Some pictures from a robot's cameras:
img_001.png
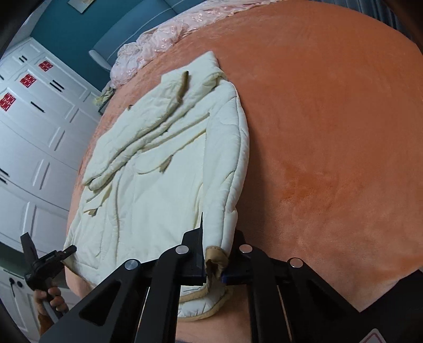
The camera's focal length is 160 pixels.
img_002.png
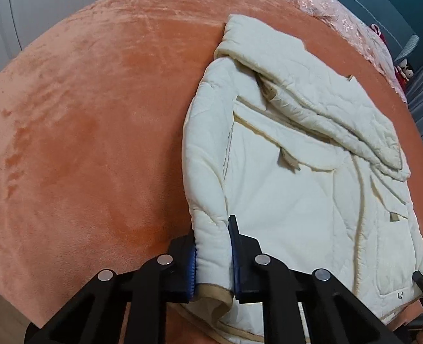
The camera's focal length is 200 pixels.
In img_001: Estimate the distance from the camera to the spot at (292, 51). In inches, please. 9.0
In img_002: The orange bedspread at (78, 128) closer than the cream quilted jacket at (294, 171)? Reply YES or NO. YES
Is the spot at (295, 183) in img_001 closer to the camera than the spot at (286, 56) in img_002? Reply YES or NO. YES
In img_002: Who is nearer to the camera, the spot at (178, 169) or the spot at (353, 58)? spot at (178, 169)
